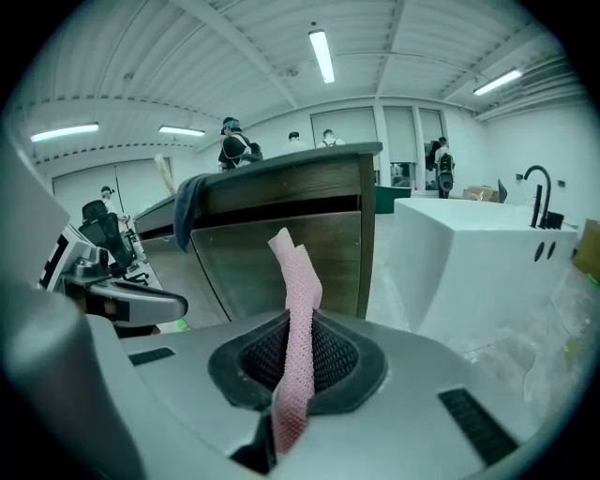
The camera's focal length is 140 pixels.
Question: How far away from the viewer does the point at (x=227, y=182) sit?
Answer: Its depth is about 215 mm.

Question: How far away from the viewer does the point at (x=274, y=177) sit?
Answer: Its depth is about 196 mm.

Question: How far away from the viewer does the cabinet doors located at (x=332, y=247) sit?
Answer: Its depth is about 220 mm.

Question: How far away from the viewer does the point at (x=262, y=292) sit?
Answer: Its depth is about 296 mm.

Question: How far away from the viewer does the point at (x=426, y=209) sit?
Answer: Its depth is about 549 mm.

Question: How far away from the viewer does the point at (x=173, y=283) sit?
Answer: Its depth is about 406 mm.

